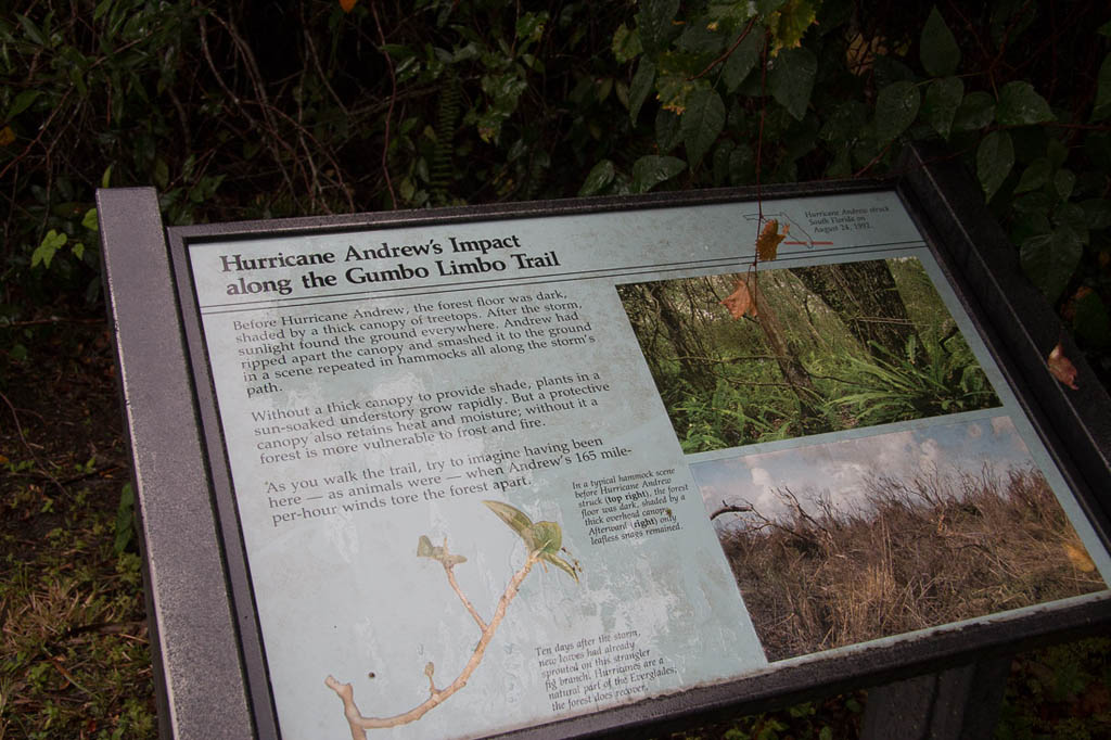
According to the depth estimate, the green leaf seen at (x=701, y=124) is 5 ft from the camera.
